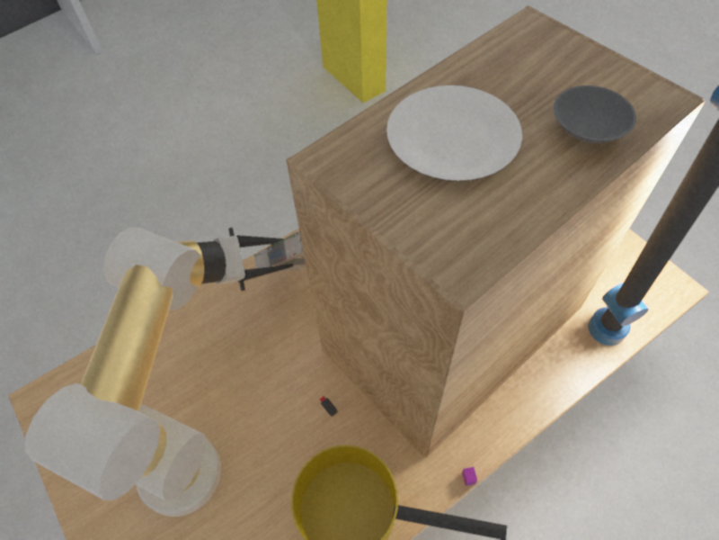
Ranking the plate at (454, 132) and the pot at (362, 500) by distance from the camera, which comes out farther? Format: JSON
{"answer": "pot"}

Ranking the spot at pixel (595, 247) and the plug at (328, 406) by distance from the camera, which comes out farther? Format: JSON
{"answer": "plug at (328, 406)"}

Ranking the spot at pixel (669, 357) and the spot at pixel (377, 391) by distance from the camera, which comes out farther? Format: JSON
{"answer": "spot at pixel (669, 357)"}

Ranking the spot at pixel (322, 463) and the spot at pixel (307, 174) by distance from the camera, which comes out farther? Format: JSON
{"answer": "spot at pixel (322, 463)"}

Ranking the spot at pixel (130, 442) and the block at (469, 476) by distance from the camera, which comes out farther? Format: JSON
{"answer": "block at (469, 476)"}

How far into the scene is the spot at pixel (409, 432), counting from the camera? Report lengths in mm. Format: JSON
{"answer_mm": 1011}

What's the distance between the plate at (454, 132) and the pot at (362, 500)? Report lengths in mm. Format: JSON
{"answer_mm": 643}

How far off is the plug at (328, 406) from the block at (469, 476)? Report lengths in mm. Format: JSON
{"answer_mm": 282}

